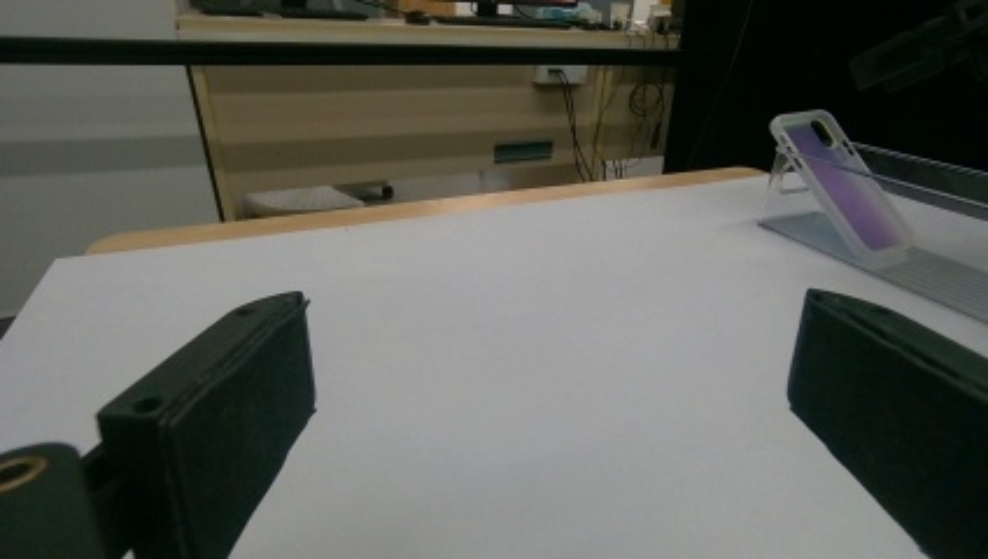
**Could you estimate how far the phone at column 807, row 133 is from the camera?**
0.449 metres.

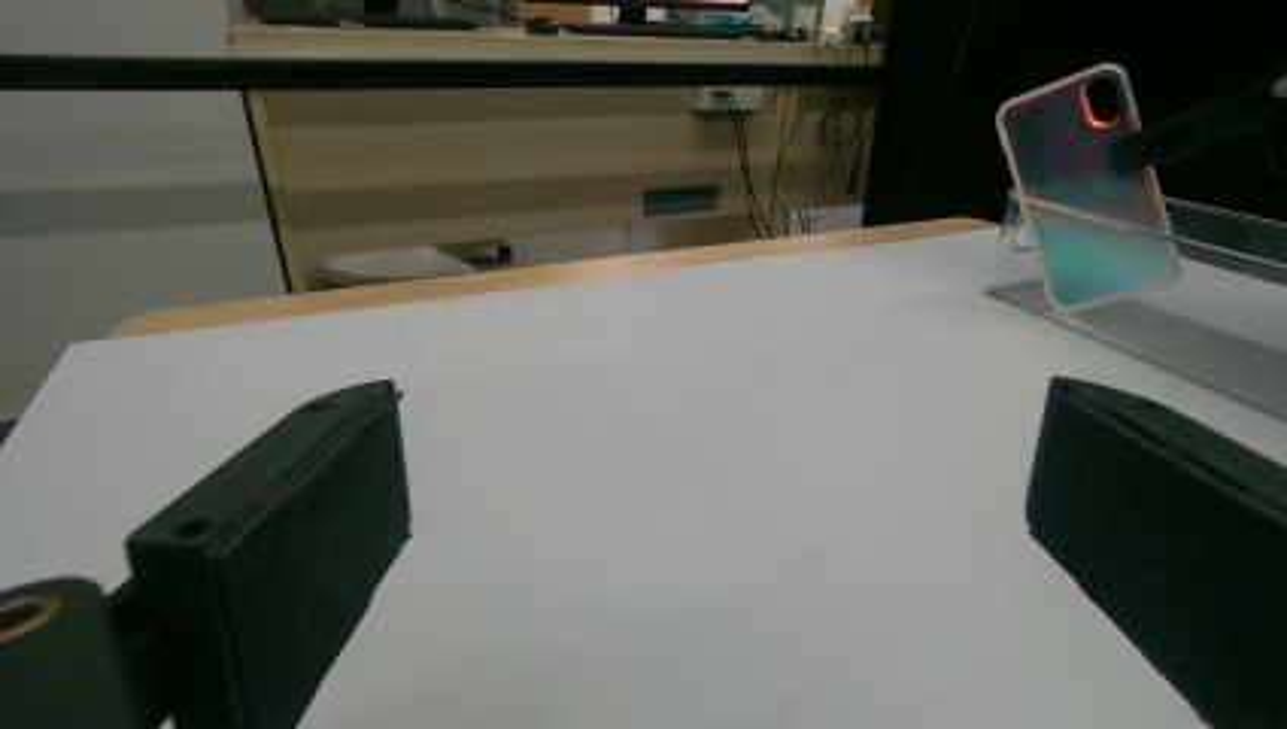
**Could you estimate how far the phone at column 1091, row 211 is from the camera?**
0.417 metres.

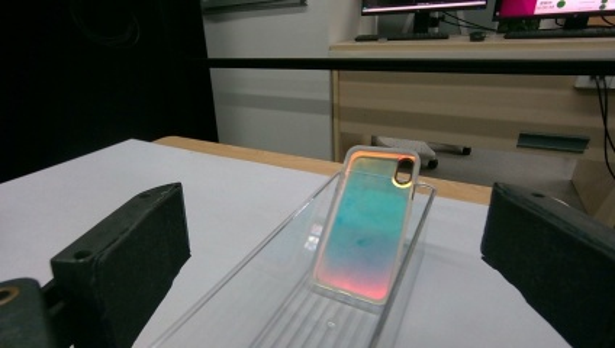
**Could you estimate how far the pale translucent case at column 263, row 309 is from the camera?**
0.239 metres.

